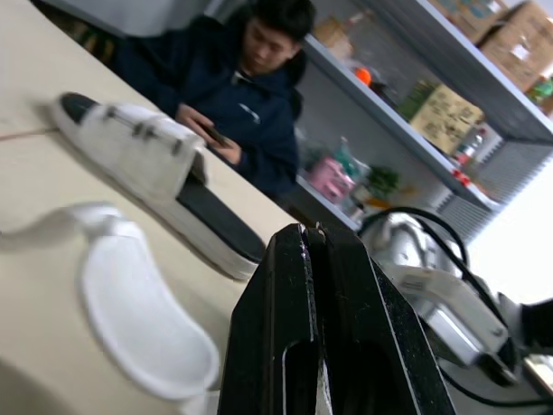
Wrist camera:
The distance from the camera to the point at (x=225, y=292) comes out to 31.4 centimetres.
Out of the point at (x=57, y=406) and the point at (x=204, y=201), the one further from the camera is the point at (x=204, y=201).
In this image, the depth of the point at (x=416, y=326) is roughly 6.3 centimetres.
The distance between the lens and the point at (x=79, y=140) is 31.6 centimetres.
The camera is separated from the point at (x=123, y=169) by 32.1 centimetres.
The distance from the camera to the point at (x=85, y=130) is 31.7 centimetres.
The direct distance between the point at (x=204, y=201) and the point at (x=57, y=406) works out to 24.9 centimetres.
